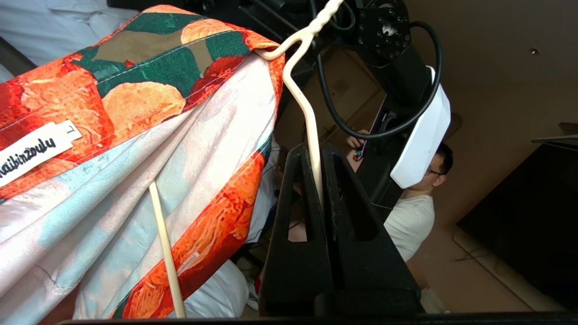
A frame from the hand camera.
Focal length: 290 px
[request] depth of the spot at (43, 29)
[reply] about 1274 millimeters
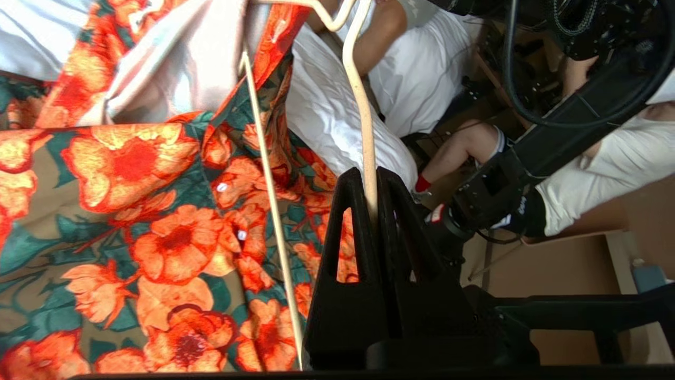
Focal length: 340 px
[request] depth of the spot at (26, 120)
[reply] about 365 millimeters
